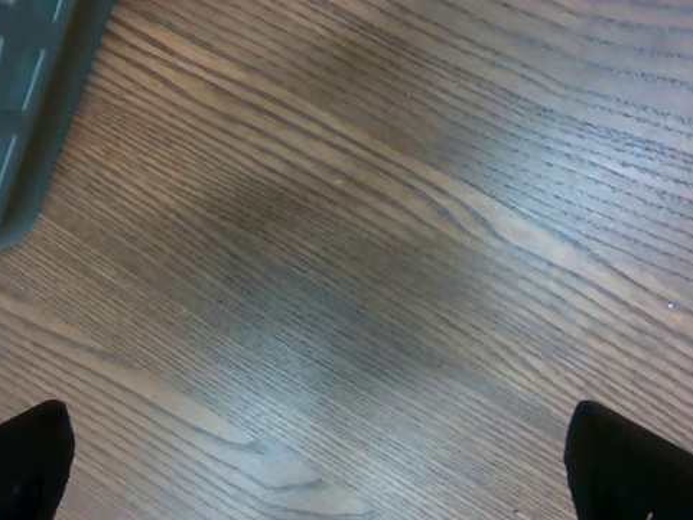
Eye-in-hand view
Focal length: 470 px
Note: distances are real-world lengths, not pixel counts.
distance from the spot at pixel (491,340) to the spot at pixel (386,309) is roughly 48 millimeters
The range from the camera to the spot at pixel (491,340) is 213 millimeters.
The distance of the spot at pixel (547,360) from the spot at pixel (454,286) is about 52 millimeters.
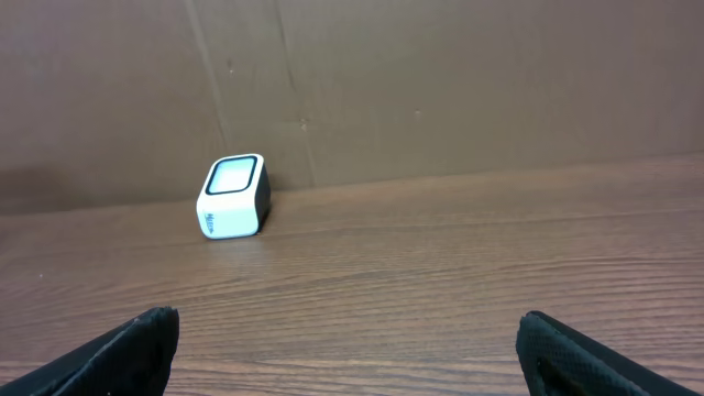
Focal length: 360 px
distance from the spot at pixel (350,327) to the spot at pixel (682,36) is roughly 587 millimeters
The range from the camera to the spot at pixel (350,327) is 339 millimeters.
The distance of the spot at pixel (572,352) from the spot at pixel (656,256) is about 396 millimeters.
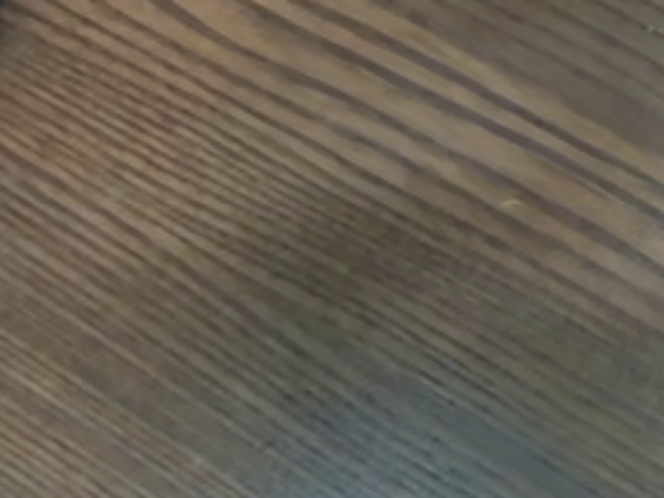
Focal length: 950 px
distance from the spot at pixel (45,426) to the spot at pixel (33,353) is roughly 19 millimeters
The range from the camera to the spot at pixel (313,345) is 227 millimeters.
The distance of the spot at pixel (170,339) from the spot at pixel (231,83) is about 64 millimeters.
